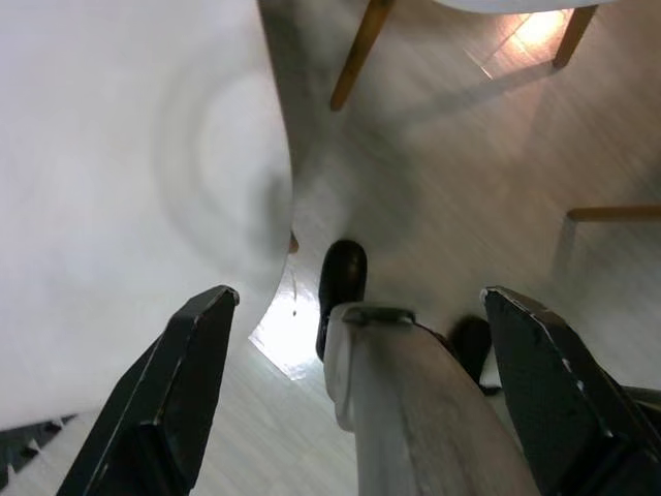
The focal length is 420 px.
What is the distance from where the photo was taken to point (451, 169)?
665 mm

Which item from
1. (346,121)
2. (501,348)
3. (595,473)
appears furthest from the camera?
(346,121)

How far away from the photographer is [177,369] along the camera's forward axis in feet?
0.25

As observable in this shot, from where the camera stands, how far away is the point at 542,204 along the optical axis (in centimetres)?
67.0

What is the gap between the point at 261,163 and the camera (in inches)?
8.25

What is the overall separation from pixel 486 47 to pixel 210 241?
630 millimetres

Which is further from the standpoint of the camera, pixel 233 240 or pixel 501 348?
pixel 233 240

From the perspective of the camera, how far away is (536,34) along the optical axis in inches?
26.20

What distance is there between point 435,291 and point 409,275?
0.161 feet

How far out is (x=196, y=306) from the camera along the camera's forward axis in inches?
3.47

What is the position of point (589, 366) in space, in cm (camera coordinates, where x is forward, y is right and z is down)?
(7.7, 4.7, 2.2)

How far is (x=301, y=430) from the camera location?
68.8 cm

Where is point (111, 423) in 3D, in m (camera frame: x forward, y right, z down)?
(0.067, -0.036, 0.028)

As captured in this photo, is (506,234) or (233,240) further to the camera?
(506,234)

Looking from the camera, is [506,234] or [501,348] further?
[506,234]

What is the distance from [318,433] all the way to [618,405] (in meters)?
0.68

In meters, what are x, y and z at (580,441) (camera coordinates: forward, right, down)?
(0.072, 0.042, 0.033)

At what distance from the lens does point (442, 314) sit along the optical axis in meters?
0.67

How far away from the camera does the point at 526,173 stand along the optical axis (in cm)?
66.8

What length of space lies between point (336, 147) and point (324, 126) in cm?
3.7

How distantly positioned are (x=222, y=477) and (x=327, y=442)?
7.16 inches

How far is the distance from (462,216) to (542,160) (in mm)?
157

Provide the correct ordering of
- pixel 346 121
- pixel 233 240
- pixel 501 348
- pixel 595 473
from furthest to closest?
pixel 346 121
pixel 233 240
pixel 501 348
pixel 595 473
